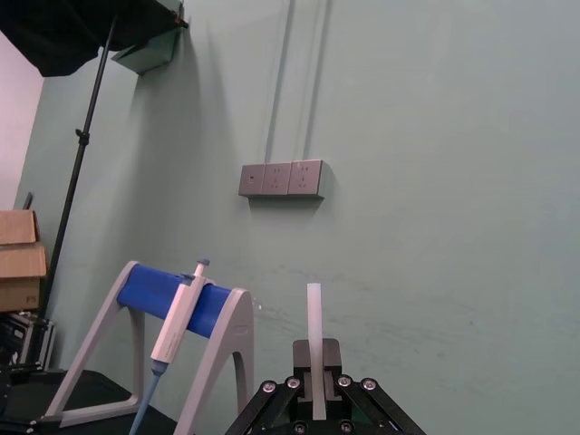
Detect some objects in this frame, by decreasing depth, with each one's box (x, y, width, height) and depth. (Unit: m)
1. cardboard box: [0, 210, 47, 102]; 1.575 m
2. wall power socket: [238, 160, 91, 38]; 0.883 m

